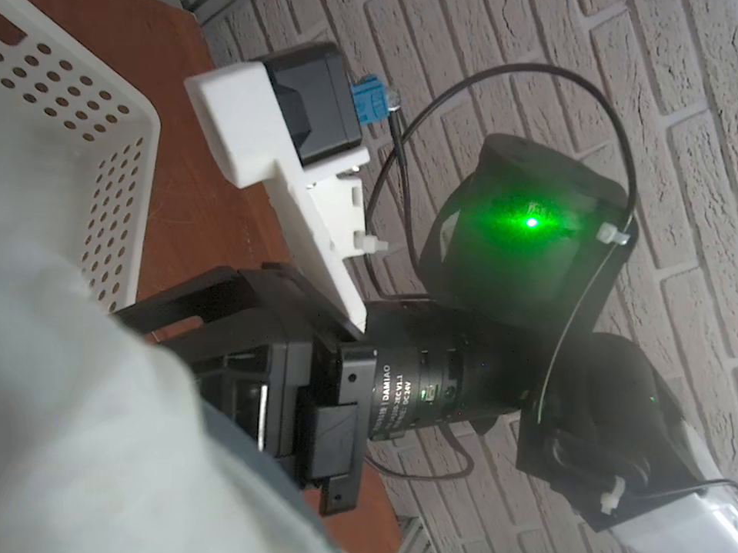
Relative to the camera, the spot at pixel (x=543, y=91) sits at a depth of 58.6 cm.
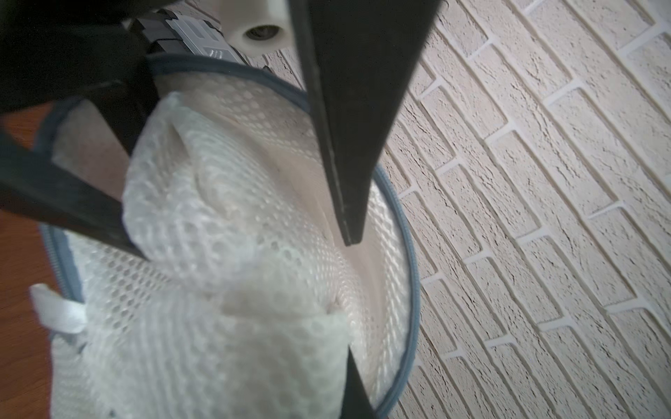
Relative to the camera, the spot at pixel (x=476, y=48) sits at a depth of 42.2 cm.
